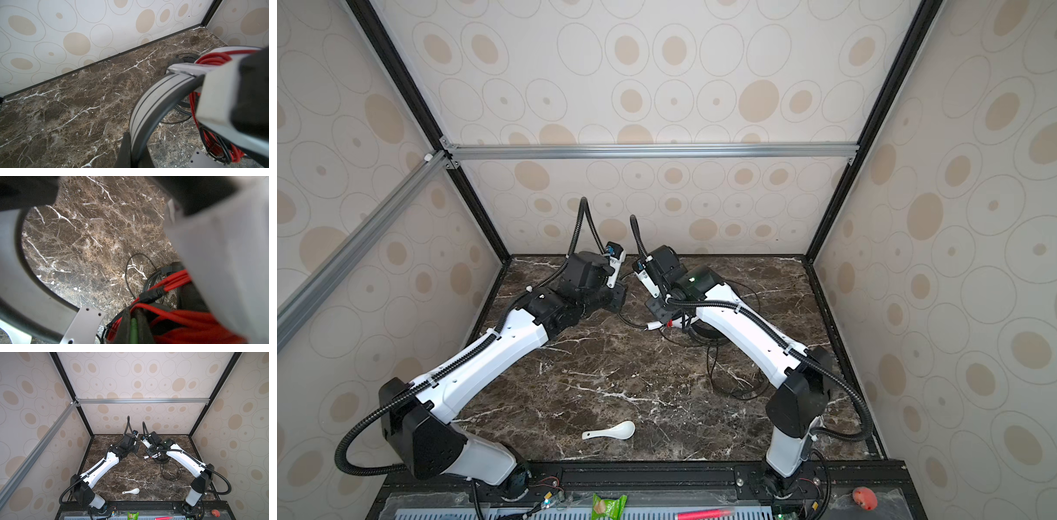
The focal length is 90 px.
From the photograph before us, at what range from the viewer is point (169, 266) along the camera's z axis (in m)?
0.30

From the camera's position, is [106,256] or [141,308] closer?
[141,308]

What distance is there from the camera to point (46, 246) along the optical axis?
27.6 cm

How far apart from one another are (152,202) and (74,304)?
1.412 ft

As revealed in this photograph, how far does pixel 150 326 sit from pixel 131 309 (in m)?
0.02

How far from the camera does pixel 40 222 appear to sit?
0.28m

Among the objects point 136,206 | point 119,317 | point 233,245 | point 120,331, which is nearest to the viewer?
point 233,245

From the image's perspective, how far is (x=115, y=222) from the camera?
13.07 inches

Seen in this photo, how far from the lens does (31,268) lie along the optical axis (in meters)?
0.26

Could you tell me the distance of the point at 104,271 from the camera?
1.006ft

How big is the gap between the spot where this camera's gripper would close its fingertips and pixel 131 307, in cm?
0.6

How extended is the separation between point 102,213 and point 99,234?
0.237 feet

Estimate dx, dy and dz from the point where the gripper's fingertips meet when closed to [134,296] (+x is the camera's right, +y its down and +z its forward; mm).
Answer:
(2, 68, 227)

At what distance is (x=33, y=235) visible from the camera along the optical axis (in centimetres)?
27.1

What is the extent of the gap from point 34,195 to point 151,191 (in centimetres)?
41.9

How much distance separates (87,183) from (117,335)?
0.42 meters

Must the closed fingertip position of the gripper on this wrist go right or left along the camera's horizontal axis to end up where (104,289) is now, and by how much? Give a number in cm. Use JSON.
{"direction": "left", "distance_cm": 9.4}

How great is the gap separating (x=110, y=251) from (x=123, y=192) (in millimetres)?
215

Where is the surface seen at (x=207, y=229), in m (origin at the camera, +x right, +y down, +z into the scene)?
(0.022, -0.008, 0.028)

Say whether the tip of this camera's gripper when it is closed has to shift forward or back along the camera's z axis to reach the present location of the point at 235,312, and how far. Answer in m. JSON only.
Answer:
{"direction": "back", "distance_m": 0.062}

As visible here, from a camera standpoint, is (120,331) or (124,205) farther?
(124,205)

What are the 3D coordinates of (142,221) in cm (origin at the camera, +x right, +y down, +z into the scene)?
(3.2, -13.2, 35.7)

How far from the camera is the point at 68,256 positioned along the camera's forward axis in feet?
0.94

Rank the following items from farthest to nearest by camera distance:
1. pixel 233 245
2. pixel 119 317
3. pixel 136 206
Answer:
1. pixel 136 206
2. pixel 119 317
3. pixel 233 245

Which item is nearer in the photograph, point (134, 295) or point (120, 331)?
point (120, 331)

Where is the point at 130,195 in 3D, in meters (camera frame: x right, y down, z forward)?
(-0.017, -0.226, 0.356)

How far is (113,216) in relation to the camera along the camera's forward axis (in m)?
0.33
